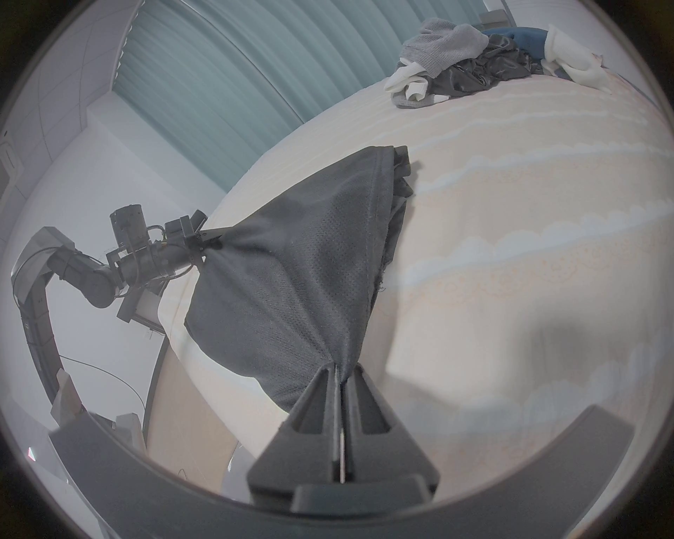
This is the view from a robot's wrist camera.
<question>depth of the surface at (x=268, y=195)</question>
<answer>Roughly 37.6 centimeters.</answer>
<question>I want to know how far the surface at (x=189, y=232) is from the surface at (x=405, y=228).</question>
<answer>Roughly 29.0 centimeters.</answer>
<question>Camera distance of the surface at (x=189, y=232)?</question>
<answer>Roughly 22.4 centimeters.</answer>
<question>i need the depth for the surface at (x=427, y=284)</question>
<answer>Roughly 9.2 centimeters.</answer>
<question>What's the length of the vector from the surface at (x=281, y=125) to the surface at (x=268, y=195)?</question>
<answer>Roughly 156.6 centimeters.</answer>
